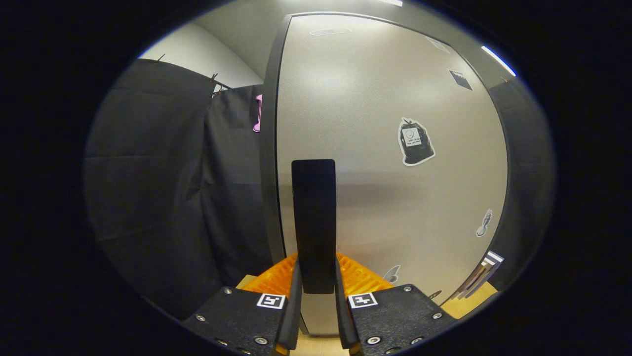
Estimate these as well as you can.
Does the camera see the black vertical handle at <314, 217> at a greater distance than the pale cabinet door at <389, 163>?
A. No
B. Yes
A
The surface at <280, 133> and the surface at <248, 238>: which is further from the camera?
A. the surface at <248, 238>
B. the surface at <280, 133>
A
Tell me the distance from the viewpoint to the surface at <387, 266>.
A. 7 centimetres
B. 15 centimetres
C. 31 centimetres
B
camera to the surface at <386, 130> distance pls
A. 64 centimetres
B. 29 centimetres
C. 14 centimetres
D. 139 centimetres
C
